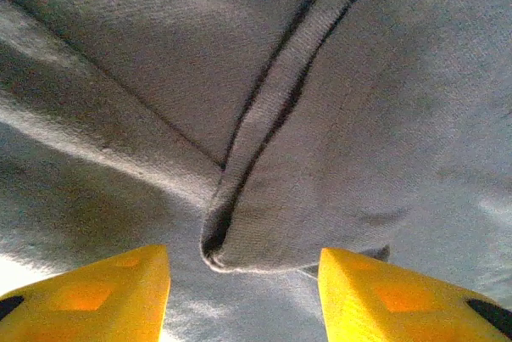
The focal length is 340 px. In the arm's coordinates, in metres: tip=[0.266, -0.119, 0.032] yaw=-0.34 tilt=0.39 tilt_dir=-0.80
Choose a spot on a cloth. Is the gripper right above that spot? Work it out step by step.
Cloth: at (224, 244)
Spot straight below the gripper: (220, 208)
Error right in the image ~ 0.000 m
Error up in the image ~ -0.016 m
Image right, in the arm's axes = (cos(yaw), sin(yaw)) = (cos(-0.34), sin(-0.34)) = (0.943, -0.333)
Image up, in the arm's axes = (-sin(yaw), cos(yaw)) = (0.333, 0.943)
Move = error right * image right + error up * image up = 0.000 * (0.943, -0.333) + (-0.016) * (0.333, 0.943) = (-0.005, -0.015) m
Target = tip + move = (0.266, -0.119) + (-0.005, -0.015) = (0.261, -0.134) m
Distance to move = sqrt((-0.005)**2 + (-0.015)**2) = 0.016 m
Lined up (within 0.02 m)? 0.016 < 0.02, so yes
